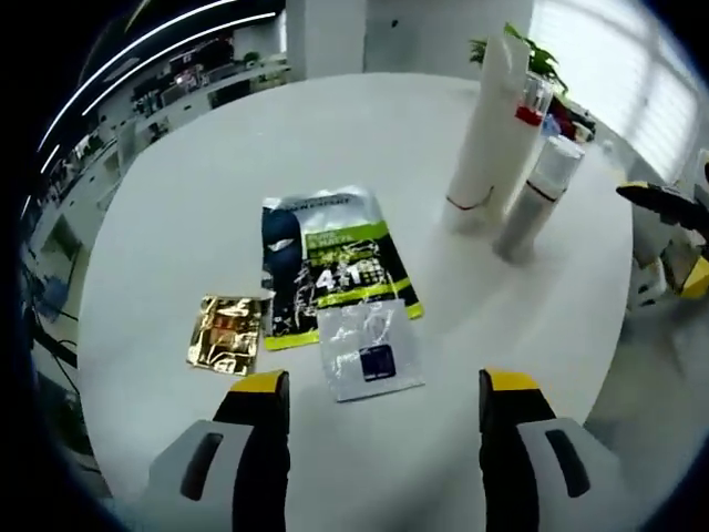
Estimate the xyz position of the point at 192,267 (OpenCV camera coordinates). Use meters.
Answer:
(-0.184, -0.006, 0.180)

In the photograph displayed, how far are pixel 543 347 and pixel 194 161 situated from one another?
1.897 feet

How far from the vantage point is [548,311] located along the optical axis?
6.83 inches

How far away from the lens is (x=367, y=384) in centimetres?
14.0

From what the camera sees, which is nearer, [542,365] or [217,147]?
[542,365]

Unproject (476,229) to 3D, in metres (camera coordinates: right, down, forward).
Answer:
(0.102, -0.044, 0.222)

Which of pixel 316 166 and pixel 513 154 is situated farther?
pixel 316 166

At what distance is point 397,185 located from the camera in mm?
254

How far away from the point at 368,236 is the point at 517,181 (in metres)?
0.162

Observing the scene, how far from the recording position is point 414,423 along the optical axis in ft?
0.414

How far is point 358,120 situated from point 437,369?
0.428 meters

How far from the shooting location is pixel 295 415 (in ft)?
0.410

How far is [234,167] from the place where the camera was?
0.277 m

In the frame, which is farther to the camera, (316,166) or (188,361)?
(316,166)

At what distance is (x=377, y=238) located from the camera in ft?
0.673

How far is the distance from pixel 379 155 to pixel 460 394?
0.292 metres

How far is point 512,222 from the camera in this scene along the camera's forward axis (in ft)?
0.564

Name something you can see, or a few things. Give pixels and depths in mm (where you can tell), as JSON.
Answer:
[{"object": "tall white tube", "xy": [486, 128], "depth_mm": 126}, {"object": "red collar", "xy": [528, 114], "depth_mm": 130}, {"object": "gold sachet", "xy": [228, 330], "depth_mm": 151}, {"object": "clear sachet", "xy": [371, 350]}, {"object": "green-black sachet", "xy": [327, 272], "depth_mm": 183}, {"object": "white round table", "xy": [166, 200]}]
